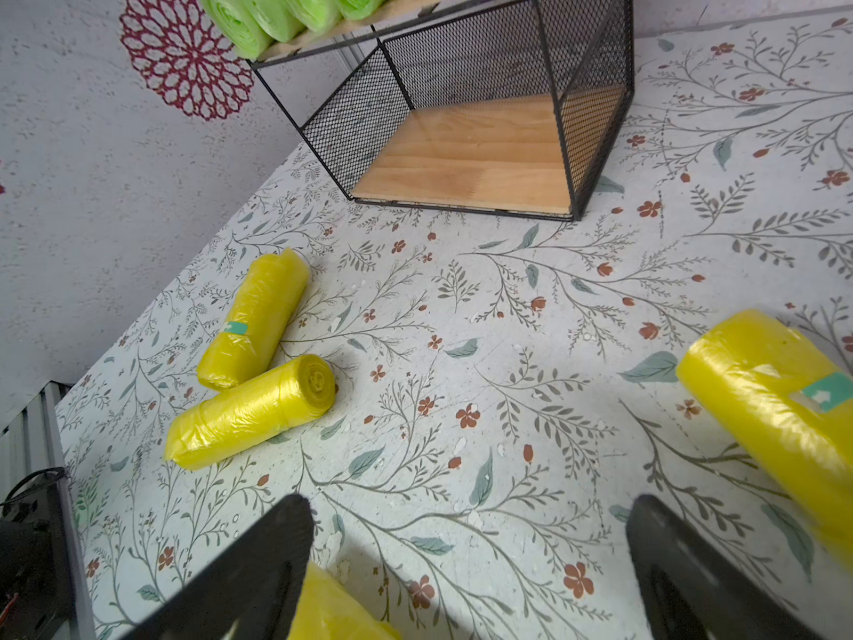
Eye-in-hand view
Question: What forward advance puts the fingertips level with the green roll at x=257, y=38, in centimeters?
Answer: 30.4 centimeters.

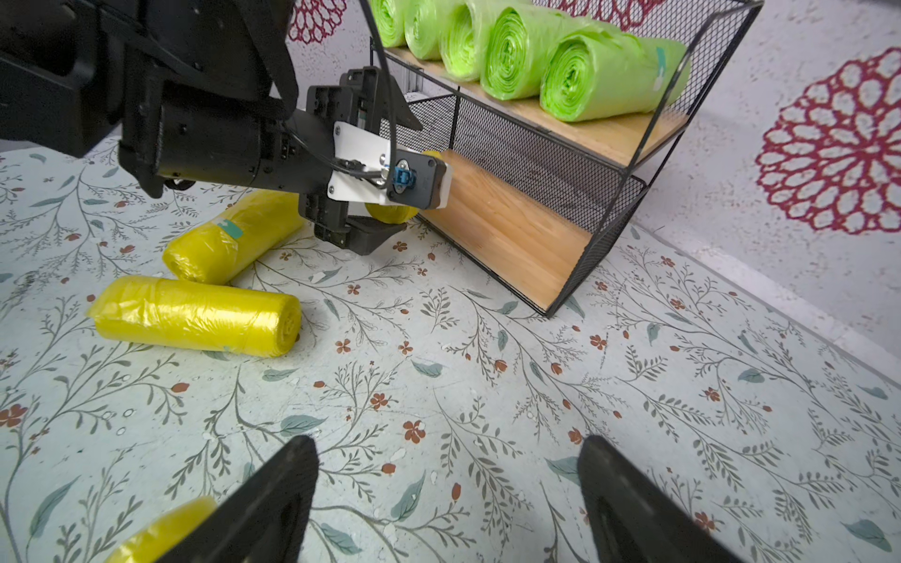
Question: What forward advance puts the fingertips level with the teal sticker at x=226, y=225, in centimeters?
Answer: 21.3 centimeters.

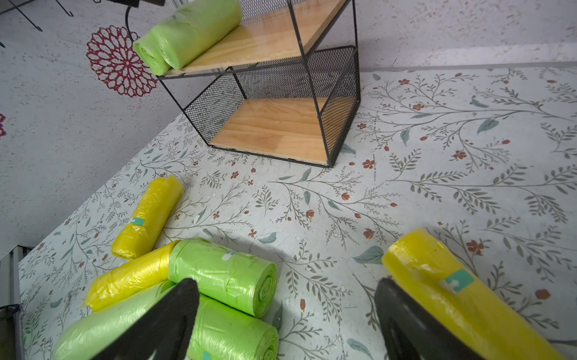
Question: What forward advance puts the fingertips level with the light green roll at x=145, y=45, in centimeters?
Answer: 28.6 centimeters.

